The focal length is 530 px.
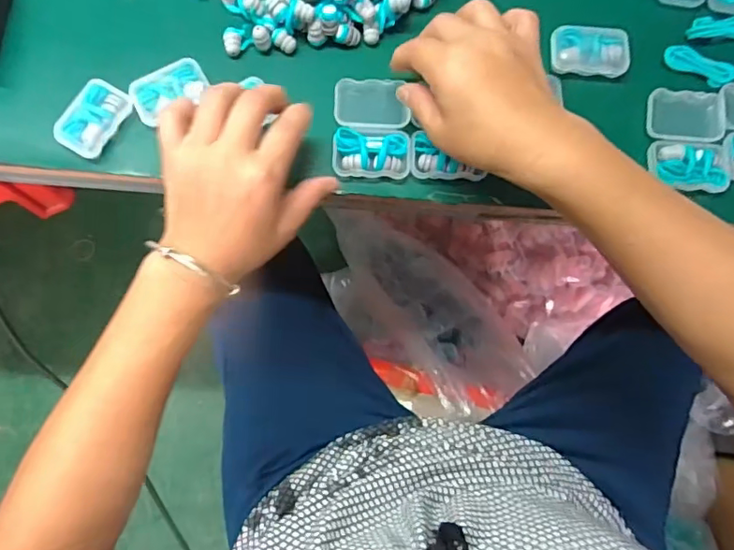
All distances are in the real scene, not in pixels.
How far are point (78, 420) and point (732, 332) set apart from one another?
1.172 feet

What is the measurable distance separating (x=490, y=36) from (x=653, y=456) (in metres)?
0.422

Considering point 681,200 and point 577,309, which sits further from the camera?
point 577,309

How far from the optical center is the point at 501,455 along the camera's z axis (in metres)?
0.422

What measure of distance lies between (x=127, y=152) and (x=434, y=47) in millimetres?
229

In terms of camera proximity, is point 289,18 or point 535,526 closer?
point 535,526

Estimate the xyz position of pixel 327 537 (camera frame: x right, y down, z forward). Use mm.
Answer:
(-27, 167, 330)

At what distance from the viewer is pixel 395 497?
0.363 meters

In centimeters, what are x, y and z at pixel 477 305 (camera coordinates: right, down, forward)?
(17.5, 5.2, 89.0)

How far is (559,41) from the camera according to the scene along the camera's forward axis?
1.407 ft

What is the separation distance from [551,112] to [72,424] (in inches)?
12.87

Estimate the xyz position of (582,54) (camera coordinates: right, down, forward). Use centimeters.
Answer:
(15.9, -16.5, 42.6)

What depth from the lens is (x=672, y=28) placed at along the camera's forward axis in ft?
1.481

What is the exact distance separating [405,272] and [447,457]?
511 millimetres

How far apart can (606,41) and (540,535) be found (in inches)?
13.91

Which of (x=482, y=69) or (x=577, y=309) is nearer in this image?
(x=482, y=69)

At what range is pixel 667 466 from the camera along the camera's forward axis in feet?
1.803

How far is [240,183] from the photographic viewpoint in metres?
0.308

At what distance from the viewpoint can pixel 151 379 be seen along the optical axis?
11.96 inches

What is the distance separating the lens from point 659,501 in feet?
1.712

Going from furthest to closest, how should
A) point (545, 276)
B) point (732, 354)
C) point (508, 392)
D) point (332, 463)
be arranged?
point (545, 276) → point (508, 392) → point (332, 463) → point (732, 354)

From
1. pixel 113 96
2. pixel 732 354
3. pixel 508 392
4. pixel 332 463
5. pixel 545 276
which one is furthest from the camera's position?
pixel 545 276

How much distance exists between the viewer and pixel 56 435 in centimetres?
28.5
